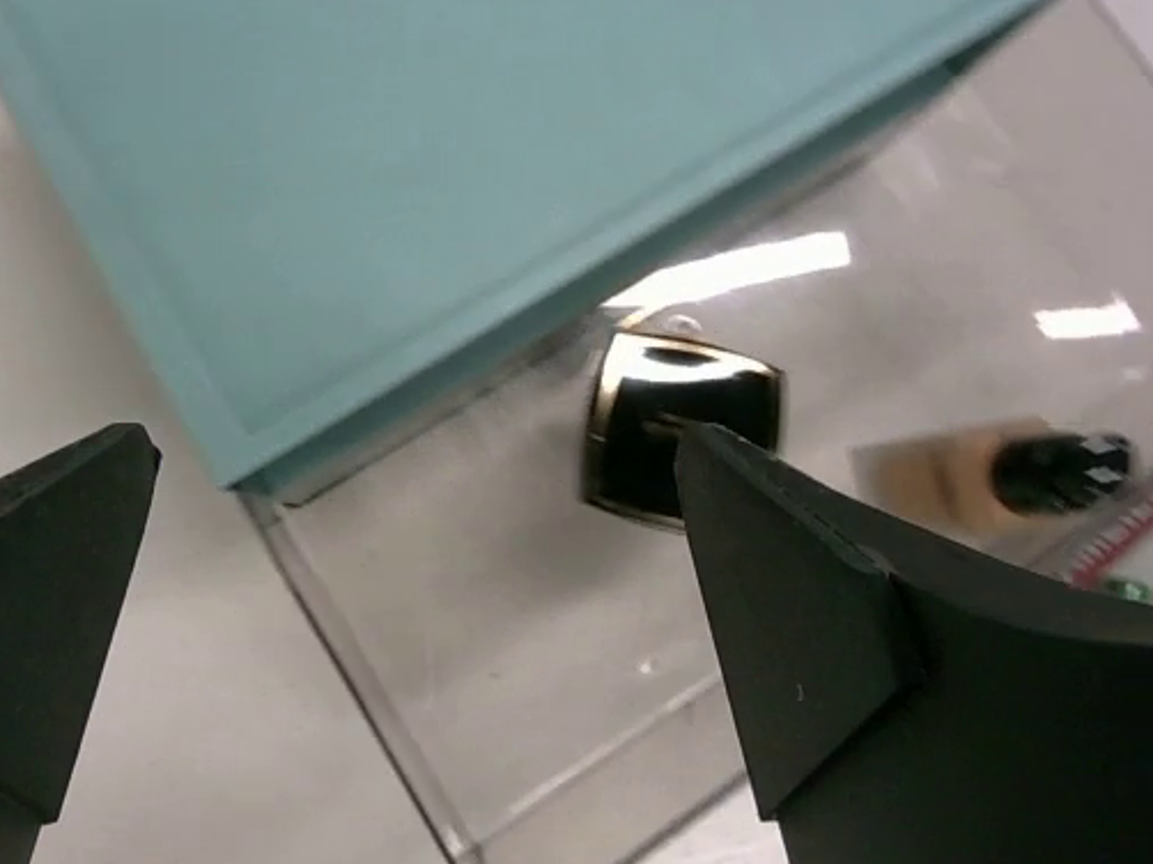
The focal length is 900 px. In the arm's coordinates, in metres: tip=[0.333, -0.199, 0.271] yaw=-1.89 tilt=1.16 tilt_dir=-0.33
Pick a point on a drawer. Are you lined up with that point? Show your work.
Drawer: pixel (504, 656)
Spot straight below the gripper: (430, 540)
Offset right in the picture ≈ 0.032 m
Offset up in the picture ≈ -0.048 m
Picture right, in the arm's axes = (cos(yaw), sin(yaw)) = (cos(-1.89), sin(-1.89)) = (-0.314, -0.949)
Picture up, in the arm's axes = (-sin(yaw), cos(yaw)) = (0.949, -0.314)
Move = offset right × picture right + offset up × picture up = 0.032 × (-0.314, -0.949) + (-0.048) × (0.949, -0.314) = (-0.056, -0.015) m
Goal = tip + move = (0.333, -0.199) + (-0.056, -0.015) = (0.277, -0.214) m
Length of the move = √((-0.056)² + (-0.015)²) = 0.058 m
Lined up (within 0.02 m)? 0.058 ≥ 0.02, so no
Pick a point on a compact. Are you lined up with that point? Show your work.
Compact: pixel (641, 419)
Spot straight below the gripper: (430, 540)
Offset right in the picture ≈ 0.072 m
Offset up in the picture ≈ 0.034 m
Picture right, in the arm's axes = (cos(yaw), sin(yaw)) = (cos(-1.89), sin(-1.89)) = (-0.314, -0.949)
Picture up, in the arm's axes = (-sin(yaw), cos(yaw)) = (0.949, -0.314)
Move = offset right × picture right + offset up × picture up = 0.072 × (-0.314, -0.949) + 0.034 × (0.949, -0.314) = (0.010, -0.079) m
Goal = tip + move = (0.333, -0.199) + (0.010, -0.079) = (0.343, -0.278) m
Length of the move = √(0.010² + (-0.079)²) = 0.080 m
Lined up (within 0.02 m)? 0.080 ≥ 0.02, so no
